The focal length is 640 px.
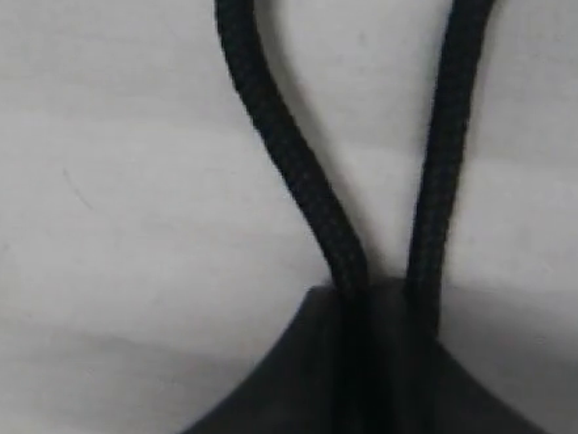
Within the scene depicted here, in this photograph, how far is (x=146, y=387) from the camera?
14.1 cm

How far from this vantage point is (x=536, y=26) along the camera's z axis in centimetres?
10.1

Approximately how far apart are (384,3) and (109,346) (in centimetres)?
9.0

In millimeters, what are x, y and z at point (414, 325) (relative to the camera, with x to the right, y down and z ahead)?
(19, 17, 99)

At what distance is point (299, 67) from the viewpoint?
114mm

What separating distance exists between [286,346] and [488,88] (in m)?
0.053

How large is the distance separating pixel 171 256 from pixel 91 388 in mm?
37

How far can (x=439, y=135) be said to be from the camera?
10.3 centimetres

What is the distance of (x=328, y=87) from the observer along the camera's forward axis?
0.372 feet

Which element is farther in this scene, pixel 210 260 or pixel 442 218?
pixel 210 260

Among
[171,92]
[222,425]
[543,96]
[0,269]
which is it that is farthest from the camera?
[0,269]

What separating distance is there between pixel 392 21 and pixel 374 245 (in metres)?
0.040

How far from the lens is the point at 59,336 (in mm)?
145

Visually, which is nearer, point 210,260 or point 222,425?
point 222,425

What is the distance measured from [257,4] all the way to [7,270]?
0.260 ft

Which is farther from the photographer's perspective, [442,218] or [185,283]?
[185,283]

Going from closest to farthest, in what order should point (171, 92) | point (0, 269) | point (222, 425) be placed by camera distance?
1. point (222, 425)
2. point (171, 92)
3. point (0, 269)

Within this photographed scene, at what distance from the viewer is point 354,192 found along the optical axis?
116 millimetres

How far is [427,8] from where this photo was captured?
0.105 meters

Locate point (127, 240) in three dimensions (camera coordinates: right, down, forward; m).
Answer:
(-0.032, 0.005, 0.134)

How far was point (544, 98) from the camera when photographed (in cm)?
10.3

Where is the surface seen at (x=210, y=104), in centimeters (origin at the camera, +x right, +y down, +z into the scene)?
(-1.5, -2.1, 12.1)

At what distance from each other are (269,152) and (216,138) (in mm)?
15
